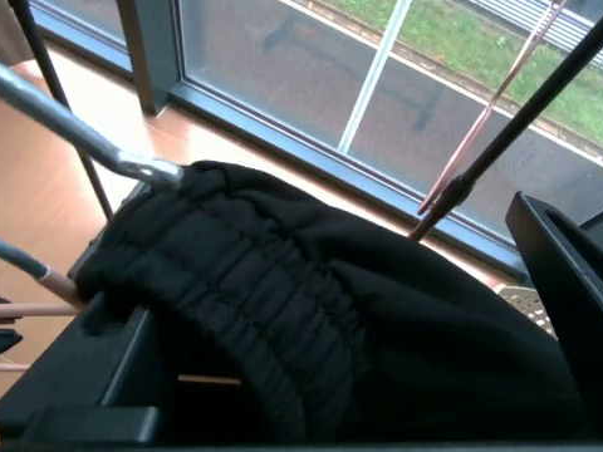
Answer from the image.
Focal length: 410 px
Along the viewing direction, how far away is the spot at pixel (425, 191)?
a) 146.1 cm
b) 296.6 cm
a)
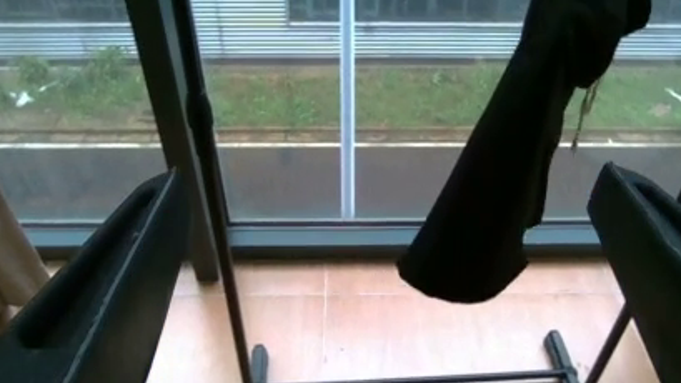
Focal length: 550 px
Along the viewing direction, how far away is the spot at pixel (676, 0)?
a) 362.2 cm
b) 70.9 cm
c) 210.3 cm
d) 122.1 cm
d)
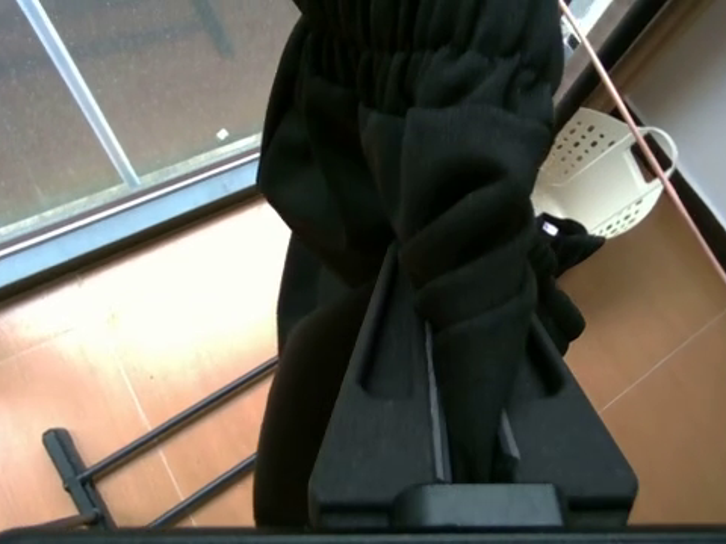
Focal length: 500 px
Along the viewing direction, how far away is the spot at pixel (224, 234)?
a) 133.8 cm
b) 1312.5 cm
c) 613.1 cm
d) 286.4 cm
a)
